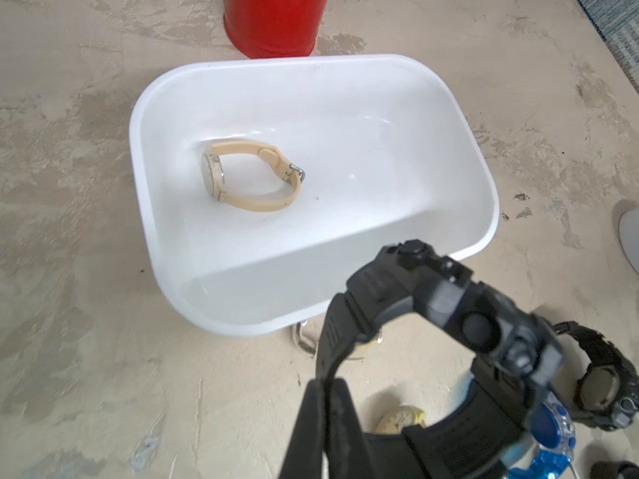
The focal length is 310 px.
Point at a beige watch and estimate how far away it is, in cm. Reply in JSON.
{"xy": [285, 169], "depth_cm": 25.4}
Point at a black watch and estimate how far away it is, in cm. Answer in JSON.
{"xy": [609, 396], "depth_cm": 24.1}
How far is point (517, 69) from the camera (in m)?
0.42
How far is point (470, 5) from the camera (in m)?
0.43
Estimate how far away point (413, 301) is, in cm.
9.2
